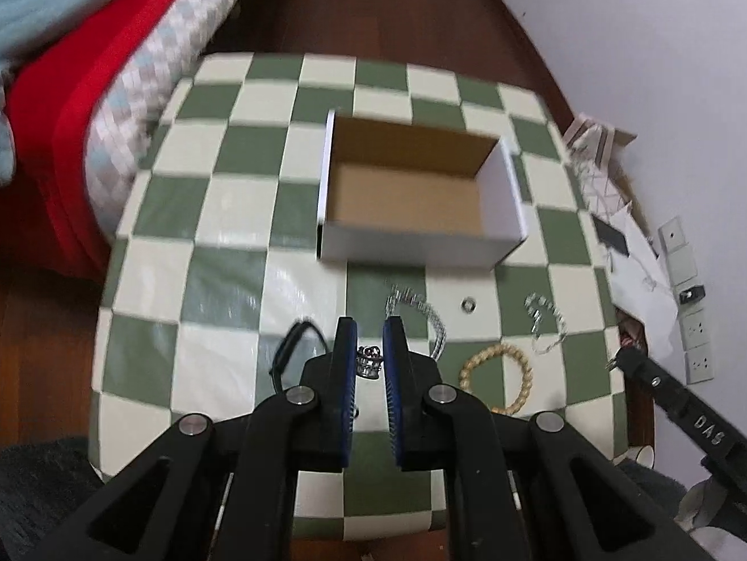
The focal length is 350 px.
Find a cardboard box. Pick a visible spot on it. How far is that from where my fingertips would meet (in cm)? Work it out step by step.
Where the fingertips would meet: pixel (366, 325), depth ≈ 13.1 cm
Cardboard box: pixel (407, 194), depth ≈ 36.4 cm
Forward = object depth - fingertip depth = 36.4 - 13.1 = 23.3 cm
Right of the fingertips ≈ 4.2 cm
Down from the fingertips ≈ -7.7 cm
Total distance = sqrt(forward^2 + right^2 + down^2) = sqrt(23.3^2 + 4.2^2 + (-7.7)^2) = 24.9 cm
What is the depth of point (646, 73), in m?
0.71
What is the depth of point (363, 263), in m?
0.32
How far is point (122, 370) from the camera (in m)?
0.24
